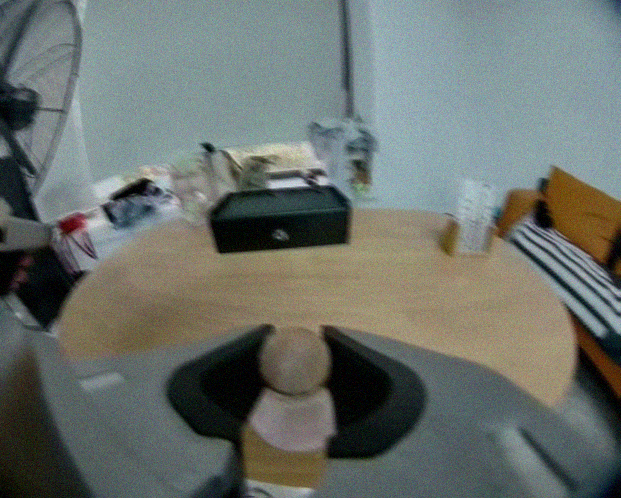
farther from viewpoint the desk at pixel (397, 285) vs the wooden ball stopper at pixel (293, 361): desk
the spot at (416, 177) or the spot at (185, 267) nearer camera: spot at (185, 267)
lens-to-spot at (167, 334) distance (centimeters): 16.3
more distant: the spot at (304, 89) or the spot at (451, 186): spot at (451, 186)
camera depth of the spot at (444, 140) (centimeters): 95.4
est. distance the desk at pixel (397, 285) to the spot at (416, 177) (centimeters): 114.3
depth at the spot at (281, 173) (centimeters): 110.2
